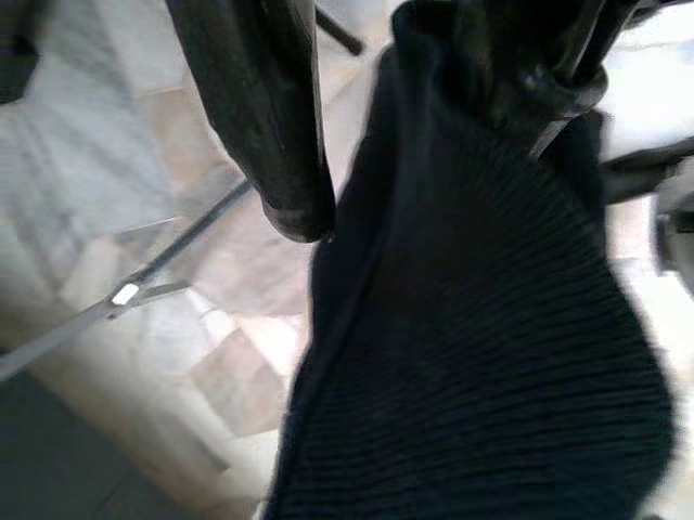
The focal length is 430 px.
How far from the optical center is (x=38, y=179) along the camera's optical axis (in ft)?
2.992

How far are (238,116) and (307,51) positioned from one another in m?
0.013

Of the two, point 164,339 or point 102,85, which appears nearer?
point 102,85

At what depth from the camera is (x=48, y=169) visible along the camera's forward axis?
896 mm

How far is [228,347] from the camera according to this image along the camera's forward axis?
3.212ft

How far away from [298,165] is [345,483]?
4.9 centimetres

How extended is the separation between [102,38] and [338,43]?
1.458 feet

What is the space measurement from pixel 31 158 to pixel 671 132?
116.2 cm

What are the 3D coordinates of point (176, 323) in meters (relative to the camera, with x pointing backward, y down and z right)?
(-0.987, 0.139, -0.393)

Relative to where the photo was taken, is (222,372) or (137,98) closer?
(137,98)

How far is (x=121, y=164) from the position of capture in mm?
854

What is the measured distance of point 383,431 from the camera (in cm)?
6.3

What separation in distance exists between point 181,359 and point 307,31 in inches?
42.38

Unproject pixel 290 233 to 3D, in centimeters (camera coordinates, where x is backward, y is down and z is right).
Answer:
(-9.2, -0.6, -1.2)

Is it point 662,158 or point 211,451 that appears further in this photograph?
point 211,451

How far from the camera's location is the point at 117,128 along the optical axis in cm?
82.7

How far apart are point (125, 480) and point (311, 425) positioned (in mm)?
1009

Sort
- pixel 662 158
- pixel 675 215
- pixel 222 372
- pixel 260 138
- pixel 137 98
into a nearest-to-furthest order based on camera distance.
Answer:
pixel 260 138, pixel 675 215, pixel 662 158, pixel 137 98, pixel 222 372

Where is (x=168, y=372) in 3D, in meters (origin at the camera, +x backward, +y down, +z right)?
(-1.057, 0.270, -0.441)

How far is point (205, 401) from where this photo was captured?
42.02 inches

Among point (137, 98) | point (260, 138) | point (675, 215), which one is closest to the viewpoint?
point (260, 138)

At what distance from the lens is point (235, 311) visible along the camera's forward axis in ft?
3.066

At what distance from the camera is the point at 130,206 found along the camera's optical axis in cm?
88.7
